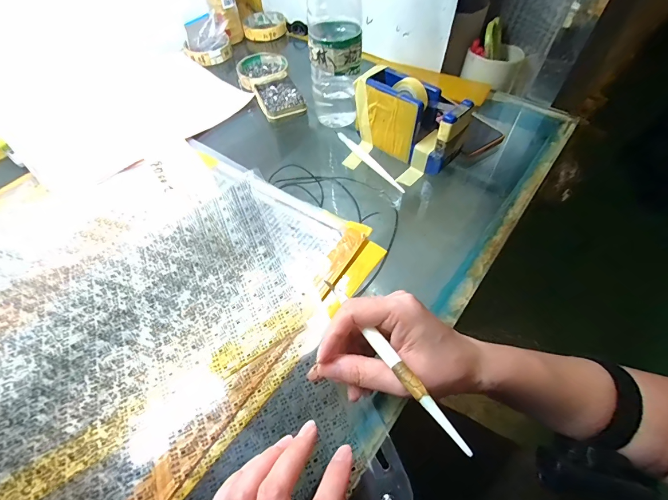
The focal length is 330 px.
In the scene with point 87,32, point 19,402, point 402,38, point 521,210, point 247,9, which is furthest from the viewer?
point 247,9

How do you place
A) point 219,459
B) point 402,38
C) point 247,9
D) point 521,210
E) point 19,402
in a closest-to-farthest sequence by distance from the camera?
point 219,459
point 19,402
point 521,210
point 402,38
point 247,9

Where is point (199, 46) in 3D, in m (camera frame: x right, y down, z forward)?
(-0.241, -0.364, 0.581)

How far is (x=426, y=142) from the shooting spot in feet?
1.319

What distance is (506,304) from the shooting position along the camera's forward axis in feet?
4.030

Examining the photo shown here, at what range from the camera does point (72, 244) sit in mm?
352

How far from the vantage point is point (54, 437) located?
24.6cm

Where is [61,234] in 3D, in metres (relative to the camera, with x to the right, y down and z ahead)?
(-0.300, -0.017, 0.359)

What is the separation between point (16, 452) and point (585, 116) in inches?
49.70

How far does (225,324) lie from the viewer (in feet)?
0.932

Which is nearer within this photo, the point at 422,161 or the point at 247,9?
the point at 422,161

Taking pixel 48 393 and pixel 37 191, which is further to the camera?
pixel 37 191

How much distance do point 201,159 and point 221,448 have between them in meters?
0.329

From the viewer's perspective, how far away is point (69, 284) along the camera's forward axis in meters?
0.322

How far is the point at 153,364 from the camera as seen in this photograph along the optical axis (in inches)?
10.81

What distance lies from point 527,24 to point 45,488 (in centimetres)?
77.4

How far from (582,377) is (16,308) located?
506 millimetres

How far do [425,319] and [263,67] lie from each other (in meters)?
0.532

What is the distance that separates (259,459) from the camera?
0.210 meters

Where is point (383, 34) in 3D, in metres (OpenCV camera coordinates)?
(0.084, -0.365, 0.551)

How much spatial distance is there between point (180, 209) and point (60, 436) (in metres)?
0.228

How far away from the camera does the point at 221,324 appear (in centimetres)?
28.5
